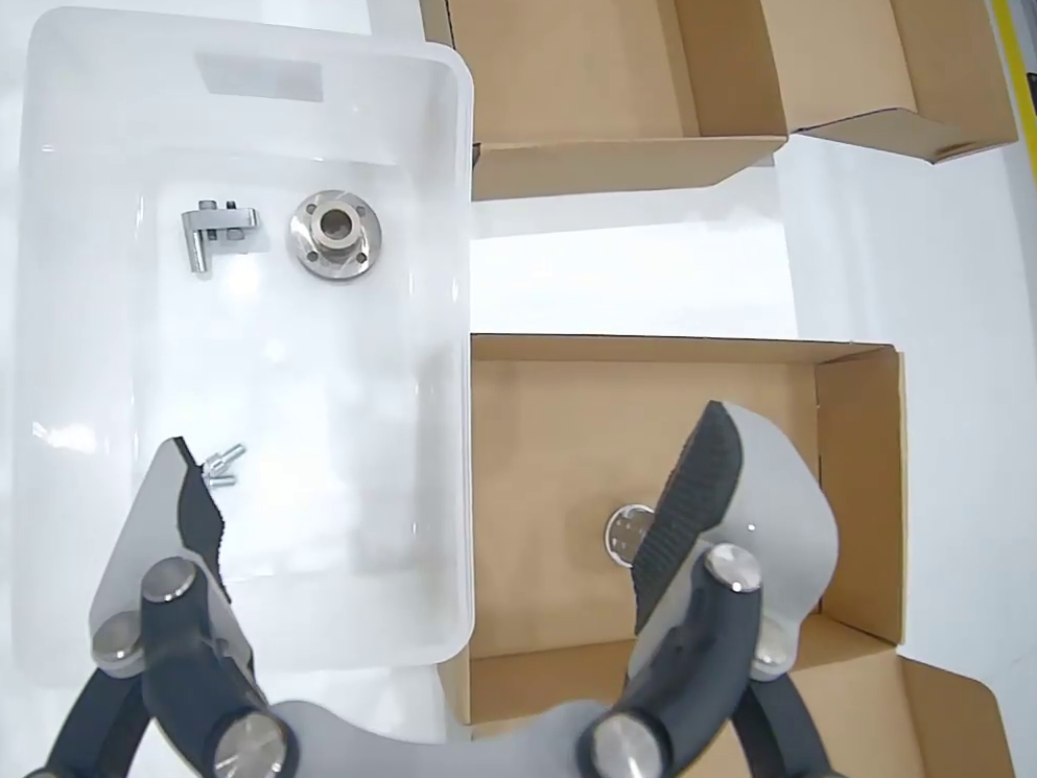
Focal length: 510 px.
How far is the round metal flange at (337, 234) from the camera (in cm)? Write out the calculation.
Real span ≈ 5.8 cm
Edges: (288, 234), (381, 234)
Span in pixels = 381 − 288 = 93 px
Depth = focal length × real span / span in pixels = 510 × 5.8 / 93 = 31.8 cm
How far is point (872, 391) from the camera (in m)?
0.343
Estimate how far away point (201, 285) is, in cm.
30.6
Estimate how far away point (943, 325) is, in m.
1.130
